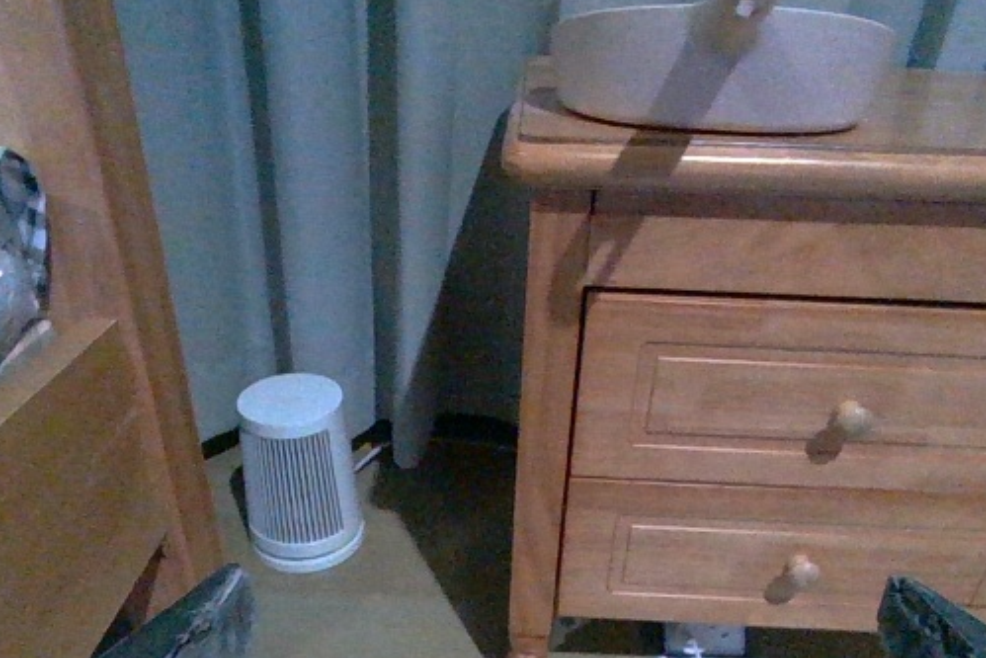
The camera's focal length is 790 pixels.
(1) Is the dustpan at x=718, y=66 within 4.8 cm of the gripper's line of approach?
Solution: No
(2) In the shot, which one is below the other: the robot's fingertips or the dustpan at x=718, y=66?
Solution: The robot's fingertips
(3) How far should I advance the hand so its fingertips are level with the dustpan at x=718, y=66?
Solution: 0.396 m
